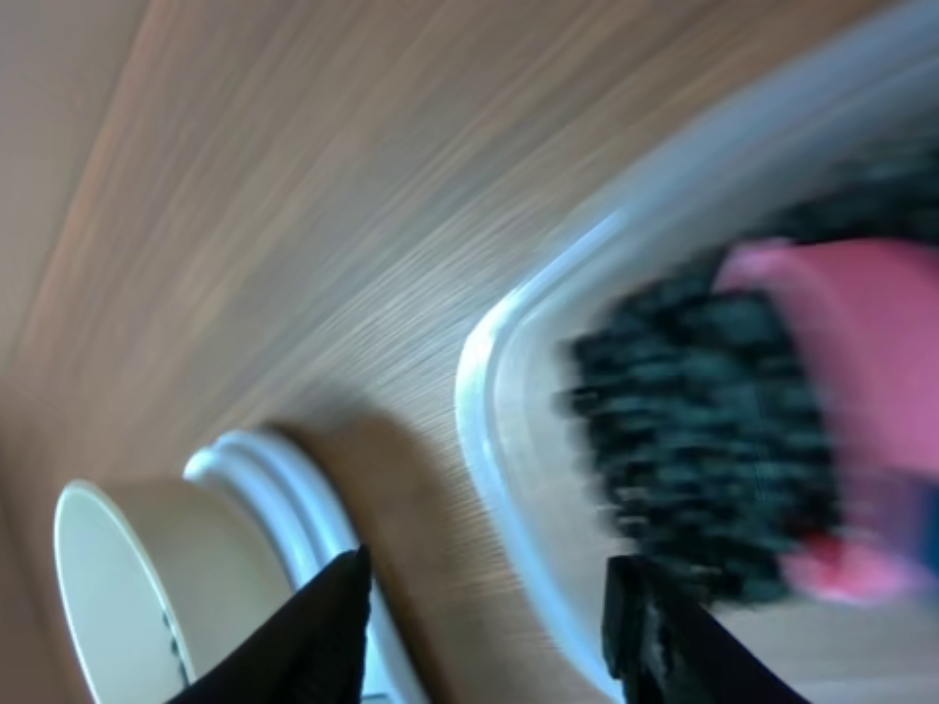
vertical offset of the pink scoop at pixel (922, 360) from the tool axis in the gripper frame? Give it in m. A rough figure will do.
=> up by 0.02
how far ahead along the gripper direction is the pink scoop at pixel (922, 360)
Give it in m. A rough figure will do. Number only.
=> 0.04
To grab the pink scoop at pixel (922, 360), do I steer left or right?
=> right
